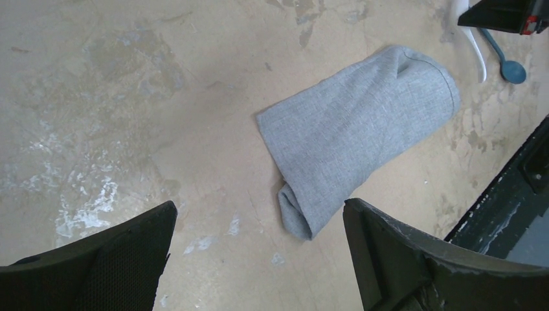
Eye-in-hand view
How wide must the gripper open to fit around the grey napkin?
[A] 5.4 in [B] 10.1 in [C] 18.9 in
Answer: A
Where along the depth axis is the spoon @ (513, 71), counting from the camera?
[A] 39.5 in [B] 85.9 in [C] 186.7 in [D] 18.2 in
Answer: D
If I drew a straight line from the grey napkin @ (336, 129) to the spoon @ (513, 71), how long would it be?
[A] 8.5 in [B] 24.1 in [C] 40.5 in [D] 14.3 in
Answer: D
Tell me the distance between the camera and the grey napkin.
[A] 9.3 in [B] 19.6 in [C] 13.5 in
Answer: C
